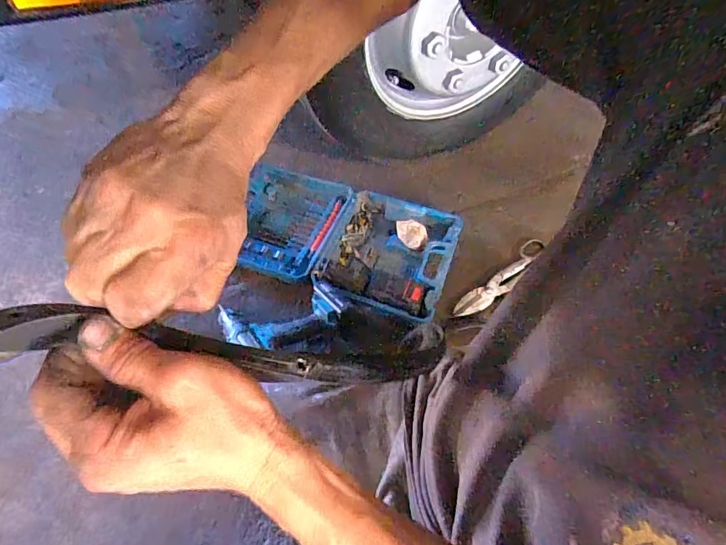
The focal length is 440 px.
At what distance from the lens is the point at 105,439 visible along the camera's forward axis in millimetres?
186

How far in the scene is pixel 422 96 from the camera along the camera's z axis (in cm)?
100.1

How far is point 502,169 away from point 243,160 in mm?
1037

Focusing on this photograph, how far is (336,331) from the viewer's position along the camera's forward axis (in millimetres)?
772

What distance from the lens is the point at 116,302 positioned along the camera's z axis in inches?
7.43

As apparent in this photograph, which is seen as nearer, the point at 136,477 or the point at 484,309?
the point at 136,477

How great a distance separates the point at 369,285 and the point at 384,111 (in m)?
0.423

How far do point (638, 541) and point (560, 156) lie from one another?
1.086 meters

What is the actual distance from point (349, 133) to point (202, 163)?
87.1cm

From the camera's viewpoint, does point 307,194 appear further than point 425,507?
Yes

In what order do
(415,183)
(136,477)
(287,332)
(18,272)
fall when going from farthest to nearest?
(415,183), (18,272), (287,332), (136,477)

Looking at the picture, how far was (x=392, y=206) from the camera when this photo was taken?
1.001 metres

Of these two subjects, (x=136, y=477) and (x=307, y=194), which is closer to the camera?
(x=136, y=477)

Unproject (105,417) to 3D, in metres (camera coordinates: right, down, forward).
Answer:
(-0.116, 0.065, 0.191)

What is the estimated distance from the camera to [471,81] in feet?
3.121

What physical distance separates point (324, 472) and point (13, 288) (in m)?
0.939

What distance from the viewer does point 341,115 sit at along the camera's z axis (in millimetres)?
1003

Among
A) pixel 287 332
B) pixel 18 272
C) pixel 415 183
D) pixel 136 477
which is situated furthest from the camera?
pixel 415 183

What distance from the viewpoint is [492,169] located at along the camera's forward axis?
3.826 feet

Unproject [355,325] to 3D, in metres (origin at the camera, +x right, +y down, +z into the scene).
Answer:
(-0.014, 0.093, 0.785)

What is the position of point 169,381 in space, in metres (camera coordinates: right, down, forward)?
(-0.088, 0.049, 0.196)

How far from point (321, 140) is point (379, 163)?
0.165 meters

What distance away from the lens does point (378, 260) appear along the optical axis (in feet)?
3.015
